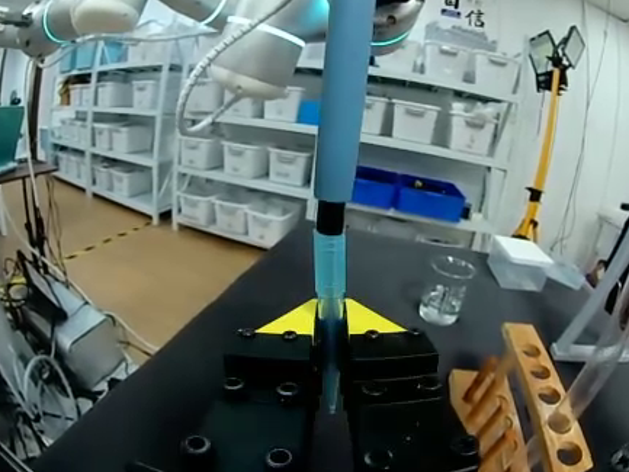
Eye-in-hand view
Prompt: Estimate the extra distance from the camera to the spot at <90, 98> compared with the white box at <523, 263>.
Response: around 184.7 centimeters

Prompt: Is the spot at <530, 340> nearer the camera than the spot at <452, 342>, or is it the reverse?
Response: the spot at <530, 340>

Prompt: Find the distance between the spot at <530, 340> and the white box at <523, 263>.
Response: around 31.2 centimeters

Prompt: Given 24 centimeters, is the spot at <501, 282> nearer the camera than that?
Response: no

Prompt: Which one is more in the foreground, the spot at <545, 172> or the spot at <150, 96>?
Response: the spot at <545, 172>

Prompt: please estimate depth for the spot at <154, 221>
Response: around 239.7 centimeters

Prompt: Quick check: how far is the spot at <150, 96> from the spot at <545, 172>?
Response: around 293.6 centimeters

